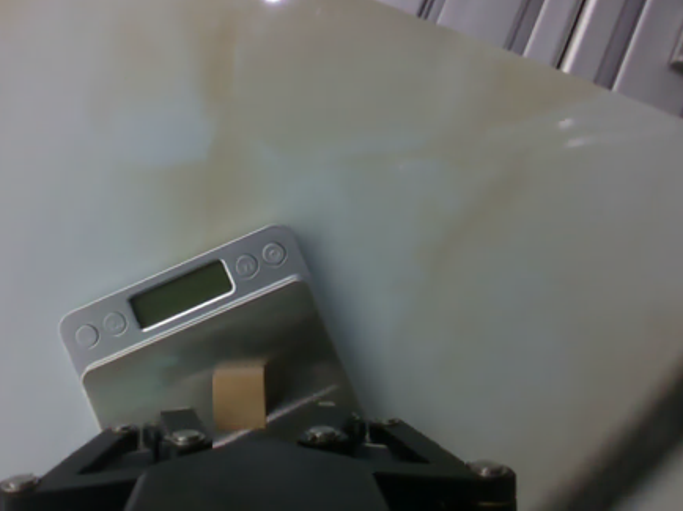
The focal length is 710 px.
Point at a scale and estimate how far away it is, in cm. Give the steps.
Location: (225, 308)
Opposite edges: (90, 399), (318, 314)
Apparent size = √((318 - 90)² + (399 - 314)²) = 243 px
True size ≈ 9.8 cm
Depth = focal length × true size / apparent size = 710 × 9.8 / 243 = 28.6 cm
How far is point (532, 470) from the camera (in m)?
0.30
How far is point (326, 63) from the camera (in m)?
0.30
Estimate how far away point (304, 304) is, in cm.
28.6
